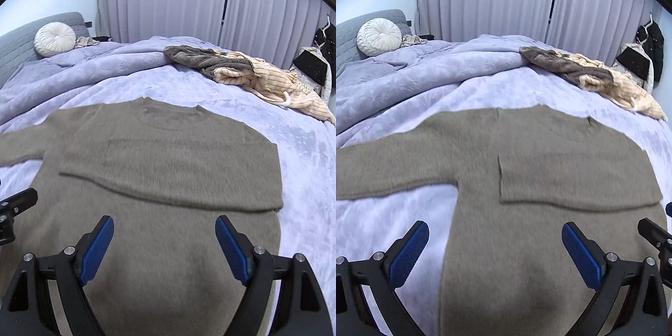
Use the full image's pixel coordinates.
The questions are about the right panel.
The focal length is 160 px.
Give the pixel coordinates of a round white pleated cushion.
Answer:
(379, 35)

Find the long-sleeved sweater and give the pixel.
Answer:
(518, 165)

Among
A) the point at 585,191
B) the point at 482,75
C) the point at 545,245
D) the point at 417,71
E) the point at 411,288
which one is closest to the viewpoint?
the point at 411,288

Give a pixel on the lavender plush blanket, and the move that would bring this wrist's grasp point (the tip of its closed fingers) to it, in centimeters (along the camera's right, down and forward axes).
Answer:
(371, 228), offset (-16.4, 3.4, 1.7)

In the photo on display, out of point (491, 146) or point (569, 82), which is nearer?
point (491, 146)

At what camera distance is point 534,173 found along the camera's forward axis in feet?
0.75

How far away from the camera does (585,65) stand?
2.072 ft

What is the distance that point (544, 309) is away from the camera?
0.386 ft

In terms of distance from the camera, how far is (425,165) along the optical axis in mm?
214

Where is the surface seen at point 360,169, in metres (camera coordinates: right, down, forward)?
(-0.242, -0.002, 0.190)

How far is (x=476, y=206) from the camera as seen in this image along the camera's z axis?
0.19 meters

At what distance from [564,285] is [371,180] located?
306mm

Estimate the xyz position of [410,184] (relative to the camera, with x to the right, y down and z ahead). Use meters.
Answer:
(-0.129, 0.022, 0.193)

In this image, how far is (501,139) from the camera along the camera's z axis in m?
0.26

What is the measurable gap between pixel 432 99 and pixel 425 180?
0.24 meters

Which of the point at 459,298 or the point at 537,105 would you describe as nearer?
the point at 459,298

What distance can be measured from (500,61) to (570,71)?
253 millimetres

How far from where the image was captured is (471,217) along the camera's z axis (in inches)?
7.07

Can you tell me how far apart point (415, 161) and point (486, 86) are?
0.27 metres

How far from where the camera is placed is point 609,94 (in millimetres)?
484
